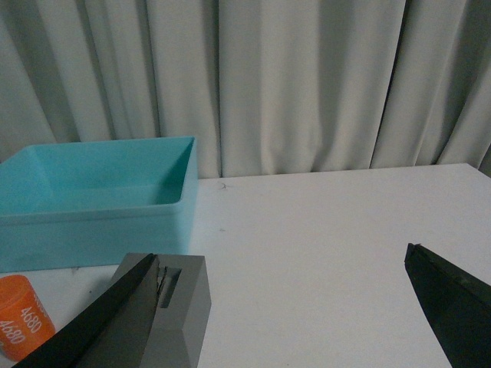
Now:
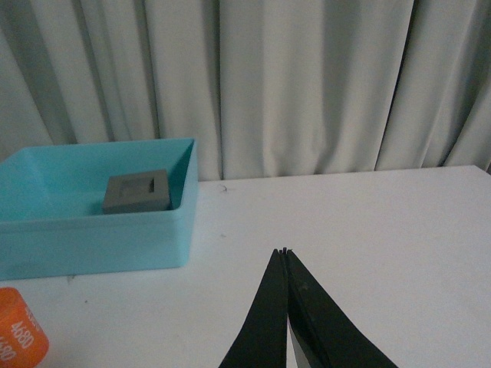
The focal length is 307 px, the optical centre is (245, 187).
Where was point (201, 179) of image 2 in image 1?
[201, 177]
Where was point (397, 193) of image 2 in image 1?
[390, 190]
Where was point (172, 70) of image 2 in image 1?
[172, 70]
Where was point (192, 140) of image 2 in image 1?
[192, 138]
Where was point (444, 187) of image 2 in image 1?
[437, 184]
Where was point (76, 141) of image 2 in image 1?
[79, 139]
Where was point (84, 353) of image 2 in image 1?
hidden
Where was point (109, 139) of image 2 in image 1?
[111, 138]
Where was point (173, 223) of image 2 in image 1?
[174, 216]
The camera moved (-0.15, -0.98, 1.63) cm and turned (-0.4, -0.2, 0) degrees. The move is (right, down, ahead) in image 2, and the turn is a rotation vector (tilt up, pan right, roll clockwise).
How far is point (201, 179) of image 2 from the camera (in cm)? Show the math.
In image 1: (201, 177)
Lens distortion: small
Corrected for the turn = (201, 177) rotated by (0.4, 0.2, 0) degrees = (202, 175)
Disparity in y = 175 − 179 = -4 px, too small to triangulate
Depth by eye ≈ 62.6 cm
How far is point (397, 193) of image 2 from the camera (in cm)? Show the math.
In image 1: (390, 190)
Lens distortion: small
Corrected for the turn = (390, 190) rotated by (0.4, 0.2, 0) degrees = (391, 188)
Disparity in x = 391 − 397 = -6 px, too small to triangulate
Depth by eye ≈ 56.3 cm
